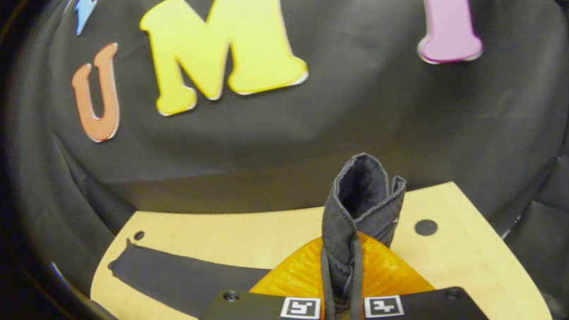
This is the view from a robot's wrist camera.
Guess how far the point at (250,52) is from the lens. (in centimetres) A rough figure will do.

37 centimetres, roughly.

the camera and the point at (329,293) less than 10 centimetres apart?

yes

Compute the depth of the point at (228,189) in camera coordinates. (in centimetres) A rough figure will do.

It's roughly 57 centimetres from the lens.

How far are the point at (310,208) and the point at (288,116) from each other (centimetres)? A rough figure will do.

~30 centimetres

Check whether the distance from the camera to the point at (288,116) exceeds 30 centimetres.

yes

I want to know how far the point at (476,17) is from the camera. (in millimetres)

Roughly 234 millimetres.

